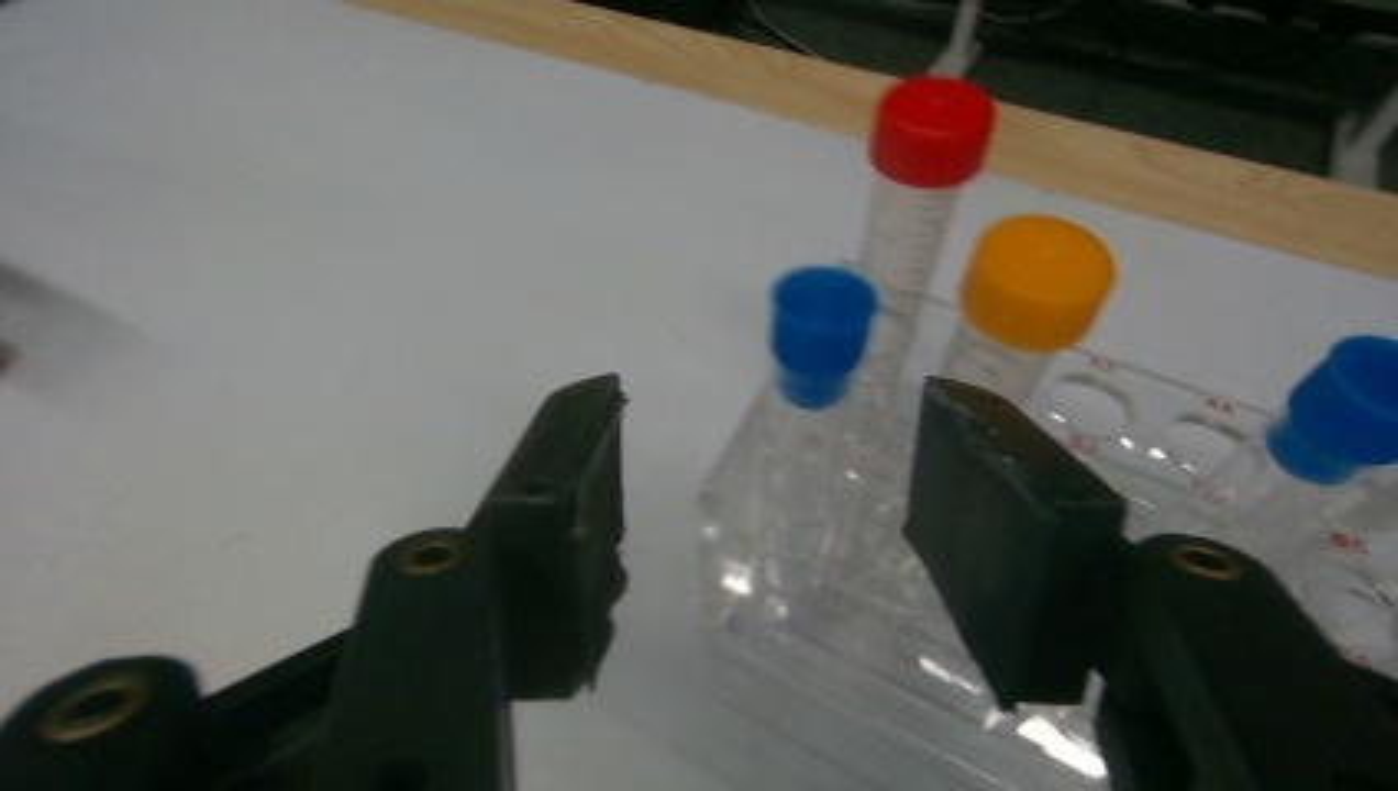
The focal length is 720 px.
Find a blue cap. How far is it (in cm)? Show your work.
Pixel: (822, 294)
Opposite edges: (824, 268), (824, 407)
Span in pixels = 407 - 268 = 139 px
True span ≈ 2.3 cm
Distance = focal length * true span / span in pixels = 720 * 2.3 / 139 = 11.9 cm
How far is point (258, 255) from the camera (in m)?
0.292
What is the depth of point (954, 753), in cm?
17.6
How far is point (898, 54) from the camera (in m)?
1.578
